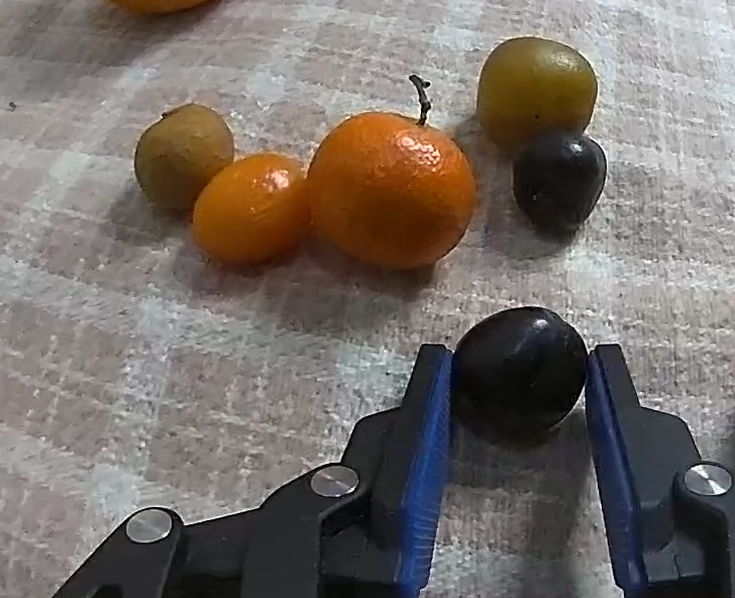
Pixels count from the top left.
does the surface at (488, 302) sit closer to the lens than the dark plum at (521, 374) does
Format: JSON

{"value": false}

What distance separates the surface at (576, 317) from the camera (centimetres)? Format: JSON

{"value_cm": 13.6}

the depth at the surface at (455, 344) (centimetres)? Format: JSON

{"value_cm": 13.4}

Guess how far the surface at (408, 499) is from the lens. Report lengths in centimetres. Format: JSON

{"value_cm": 8.2}

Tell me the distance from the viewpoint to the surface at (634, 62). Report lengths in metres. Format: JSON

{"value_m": 0.183}

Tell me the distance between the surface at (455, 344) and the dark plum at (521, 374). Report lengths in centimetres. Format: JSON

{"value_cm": 2.4}

